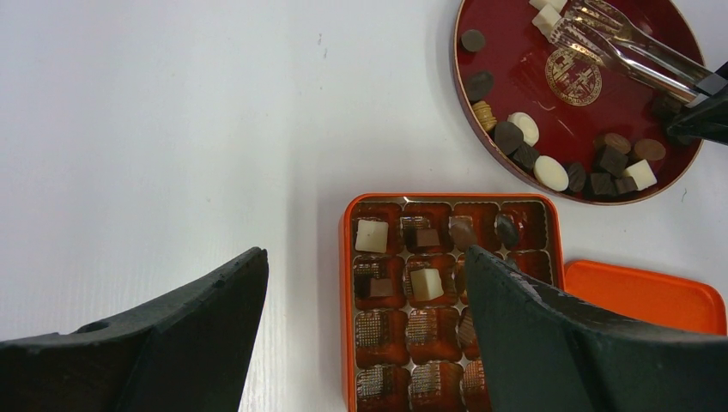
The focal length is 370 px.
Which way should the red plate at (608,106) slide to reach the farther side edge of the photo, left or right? left
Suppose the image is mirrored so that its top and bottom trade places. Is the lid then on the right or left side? right
